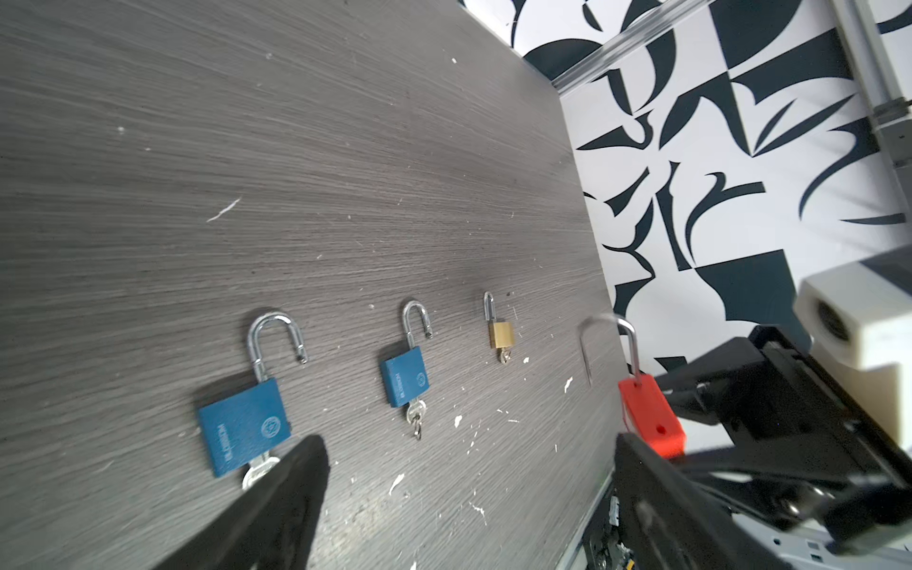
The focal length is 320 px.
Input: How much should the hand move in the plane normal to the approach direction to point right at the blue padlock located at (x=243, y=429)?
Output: Move the gripper 4.7 inches left and 2.3 inches down.
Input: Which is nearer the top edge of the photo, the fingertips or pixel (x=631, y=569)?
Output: The fingertips are nearer the top of the photo than pixel (x=631, y=569).
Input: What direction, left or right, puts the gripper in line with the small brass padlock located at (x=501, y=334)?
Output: The small brass padlock located at (x=501, y=334)? right.
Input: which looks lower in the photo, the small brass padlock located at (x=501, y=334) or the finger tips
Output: In the photo, the finger tips appear lower than the small brass padlock located at (x=501, y=334).
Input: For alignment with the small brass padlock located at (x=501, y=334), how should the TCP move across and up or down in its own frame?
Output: Shift 1.7 inches right and 5.4 inches down.
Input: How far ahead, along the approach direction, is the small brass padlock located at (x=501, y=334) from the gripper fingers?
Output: 9.4 inches ahead.
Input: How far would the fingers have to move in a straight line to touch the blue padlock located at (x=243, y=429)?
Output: I estimate 5.7 inches.
